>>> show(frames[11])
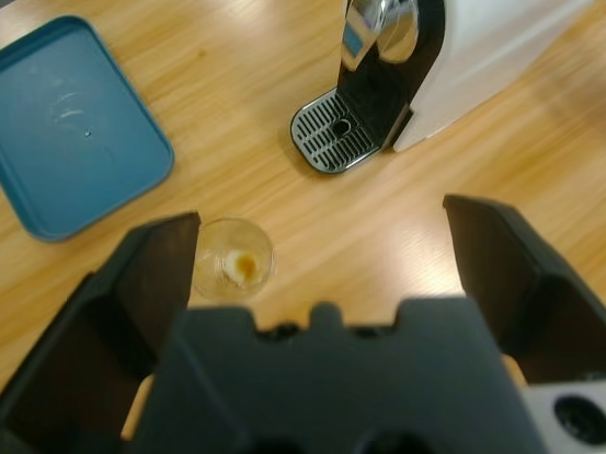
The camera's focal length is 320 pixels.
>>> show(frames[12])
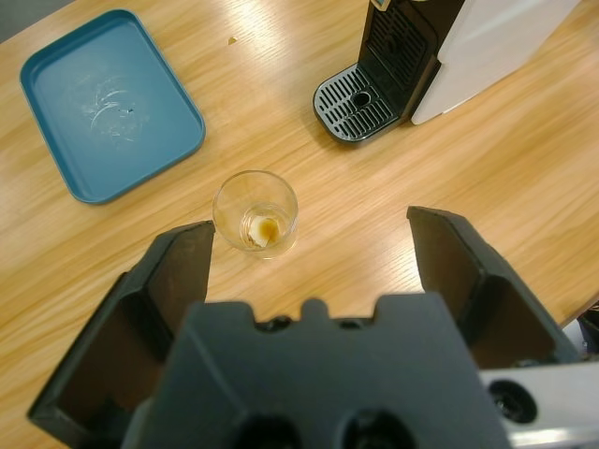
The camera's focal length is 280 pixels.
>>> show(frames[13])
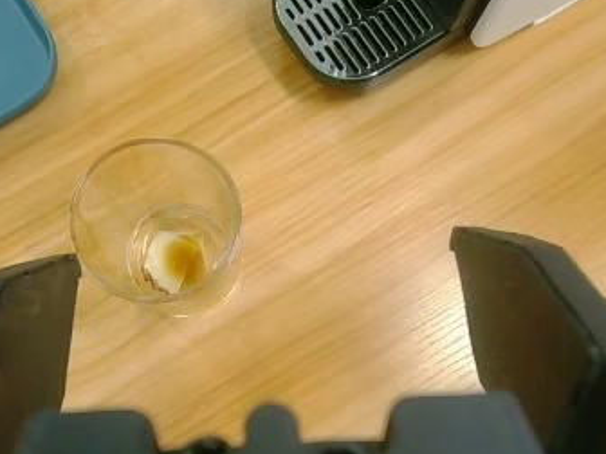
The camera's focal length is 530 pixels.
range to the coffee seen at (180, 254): 296 mm
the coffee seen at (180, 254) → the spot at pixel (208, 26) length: 141 mm
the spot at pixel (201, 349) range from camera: 284 mm
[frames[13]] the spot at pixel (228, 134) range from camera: 318 mm
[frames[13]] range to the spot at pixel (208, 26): 336 mm
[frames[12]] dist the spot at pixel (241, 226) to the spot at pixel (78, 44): 335 mm
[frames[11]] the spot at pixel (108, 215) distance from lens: 352 mm
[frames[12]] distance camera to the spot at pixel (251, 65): 346 mm
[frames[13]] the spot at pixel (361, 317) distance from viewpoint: 295 mm
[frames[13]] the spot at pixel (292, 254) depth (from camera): 302 mm
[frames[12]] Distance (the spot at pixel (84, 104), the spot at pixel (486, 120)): 490 mm
